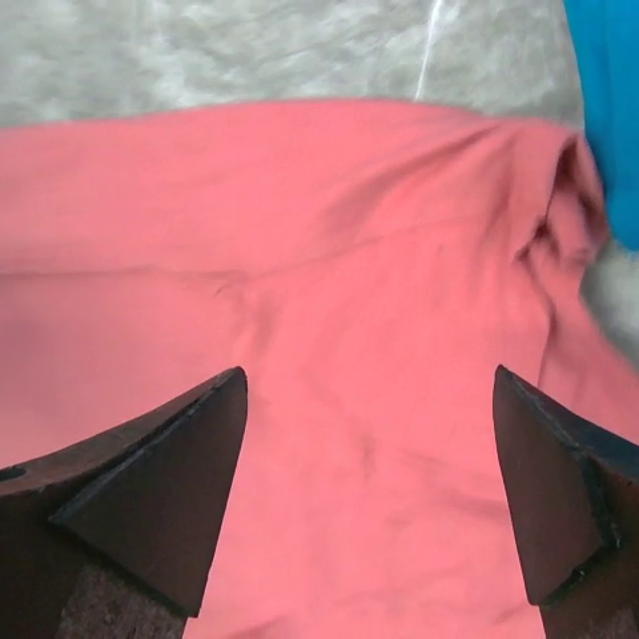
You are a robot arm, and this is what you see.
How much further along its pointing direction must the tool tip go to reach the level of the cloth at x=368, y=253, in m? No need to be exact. 0.15
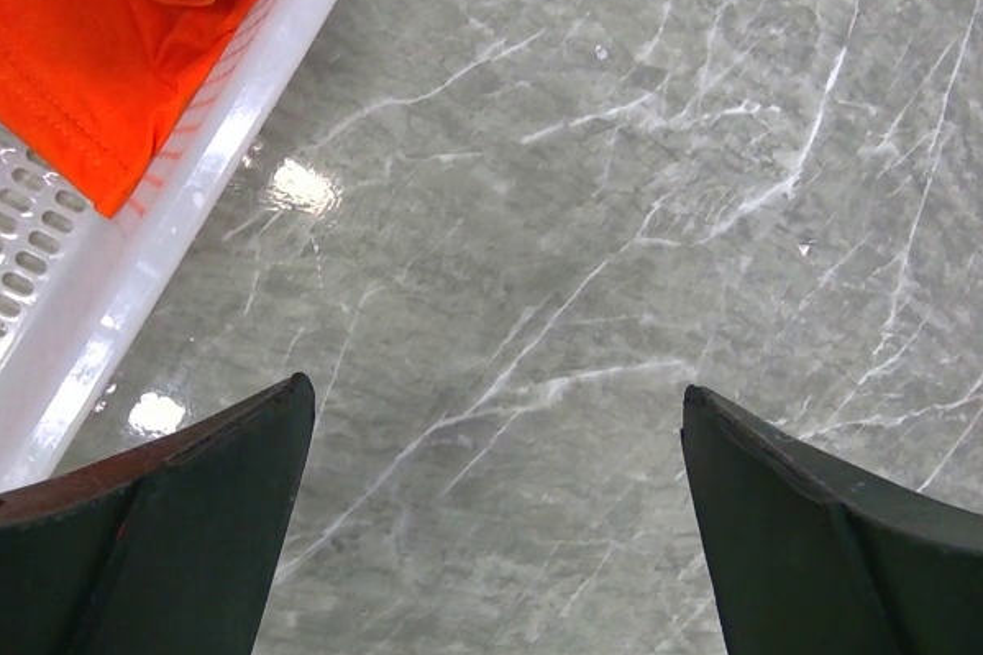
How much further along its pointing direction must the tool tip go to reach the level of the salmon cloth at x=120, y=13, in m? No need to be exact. 0.17
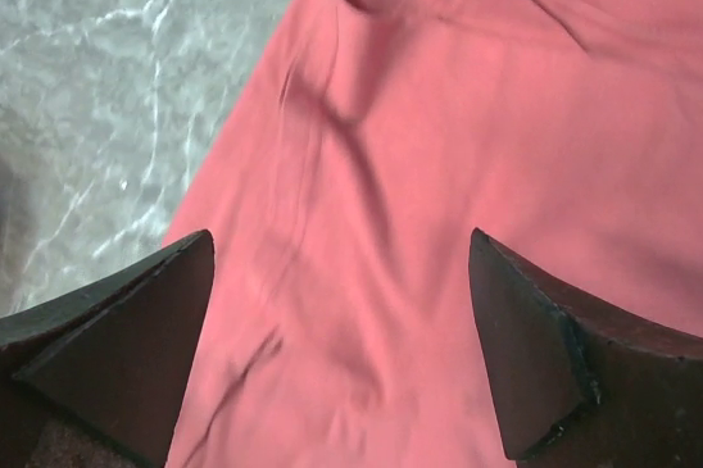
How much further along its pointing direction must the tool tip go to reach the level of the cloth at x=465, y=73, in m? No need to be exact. 0.11
